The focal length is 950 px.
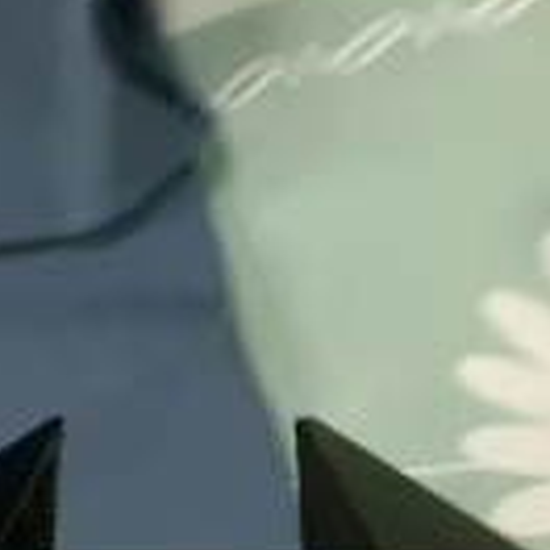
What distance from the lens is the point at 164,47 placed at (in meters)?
0.27

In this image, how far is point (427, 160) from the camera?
248 mm

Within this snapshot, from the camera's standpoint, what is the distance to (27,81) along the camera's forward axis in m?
0.28

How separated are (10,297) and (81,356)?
1.25 inches

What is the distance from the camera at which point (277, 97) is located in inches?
10.16

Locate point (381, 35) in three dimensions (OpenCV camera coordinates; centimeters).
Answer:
(2.6, -6.0, 24.3)

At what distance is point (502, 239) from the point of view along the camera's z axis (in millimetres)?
247

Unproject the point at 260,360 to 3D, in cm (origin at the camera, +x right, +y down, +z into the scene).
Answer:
(-0.4, 2.5, 28.5)

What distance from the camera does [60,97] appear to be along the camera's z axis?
0.929 feet

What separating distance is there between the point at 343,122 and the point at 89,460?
148 millimetres

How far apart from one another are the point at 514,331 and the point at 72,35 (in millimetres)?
148

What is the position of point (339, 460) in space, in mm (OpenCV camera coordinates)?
(11, 33, 173)

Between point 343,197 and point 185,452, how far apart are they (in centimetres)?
10.1

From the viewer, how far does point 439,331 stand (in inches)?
10.24

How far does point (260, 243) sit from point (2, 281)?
3.81 inches

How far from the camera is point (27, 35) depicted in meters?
0.28

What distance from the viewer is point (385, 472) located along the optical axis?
0.17m

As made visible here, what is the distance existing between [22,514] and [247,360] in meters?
0.14
